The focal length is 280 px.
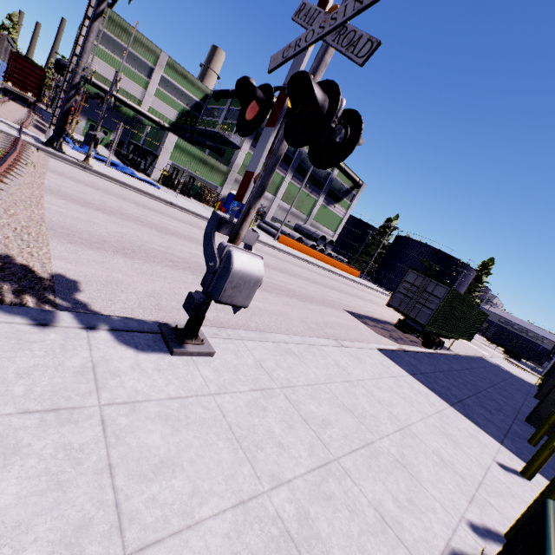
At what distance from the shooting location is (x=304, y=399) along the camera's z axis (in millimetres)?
4430

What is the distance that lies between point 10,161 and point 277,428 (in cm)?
1170

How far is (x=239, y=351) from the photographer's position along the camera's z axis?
15.8 ft

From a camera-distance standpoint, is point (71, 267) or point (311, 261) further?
point (311, 261)

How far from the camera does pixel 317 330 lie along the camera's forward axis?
9.07 m

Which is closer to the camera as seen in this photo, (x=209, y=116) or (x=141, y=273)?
(x=141, y=273)

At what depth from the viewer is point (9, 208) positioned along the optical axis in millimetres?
5957

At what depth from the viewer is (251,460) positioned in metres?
2.88

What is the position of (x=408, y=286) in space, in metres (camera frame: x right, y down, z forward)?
(6.75, 0.47, 14.36)

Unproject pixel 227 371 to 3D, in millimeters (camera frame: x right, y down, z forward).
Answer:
(-737, 1391, 4102)

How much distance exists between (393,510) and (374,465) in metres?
0.59

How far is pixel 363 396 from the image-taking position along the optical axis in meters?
5.57

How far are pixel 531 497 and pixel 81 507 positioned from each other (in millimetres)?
7268

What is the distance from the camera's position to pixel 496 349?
5631 centimetres

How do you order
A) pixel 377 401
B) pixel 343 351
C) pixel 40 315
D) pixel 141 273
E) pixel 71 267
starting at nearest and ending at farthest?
1. pixel 40 315
2. pixel 71 267
3. pixel 377 401
4. pixel 141 273
5. pixel 343 351

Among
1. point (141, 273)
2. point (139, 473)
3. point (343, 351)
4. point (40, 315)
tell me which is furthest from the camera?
point (343, 351)

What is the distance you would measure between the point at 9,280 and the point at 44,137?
19.5m

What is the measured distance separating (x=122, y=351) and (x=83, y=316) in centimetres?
78

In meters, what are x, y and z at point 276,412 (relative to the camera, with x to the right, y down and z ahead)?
(-0.02, 1.84, 3.79)

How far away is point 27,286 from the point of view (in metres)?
4.00

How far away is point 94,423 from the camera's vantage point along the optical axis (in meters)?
2.43

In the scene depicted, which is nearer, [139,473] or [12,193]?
[139,473]

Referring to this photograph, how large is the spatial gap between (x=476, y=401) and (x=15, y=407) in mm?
12100
